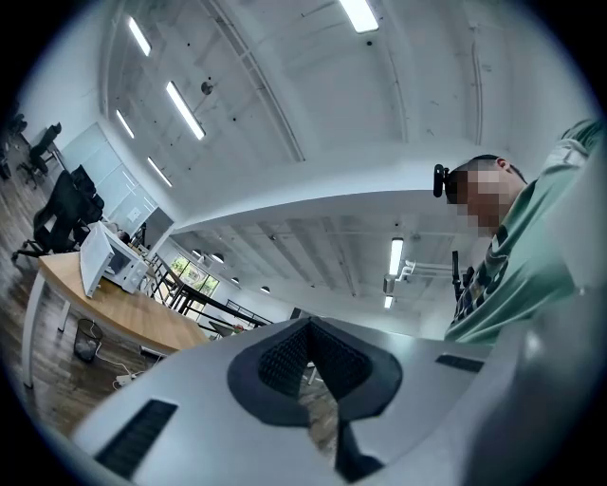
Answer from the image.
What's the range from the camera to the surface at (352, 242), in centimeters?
roughly 351.6 centimeters
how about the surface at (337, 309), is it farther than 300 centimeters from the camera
yes
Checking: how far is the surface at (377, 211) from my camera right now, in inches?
roughly 42.7 inches
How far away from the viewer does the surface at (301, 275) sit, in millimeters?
roughly 6750 millimeters
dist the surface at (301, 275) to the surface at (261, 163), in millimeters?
roughly 5148 millimeters
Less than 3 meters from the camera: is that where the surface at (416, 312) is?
no
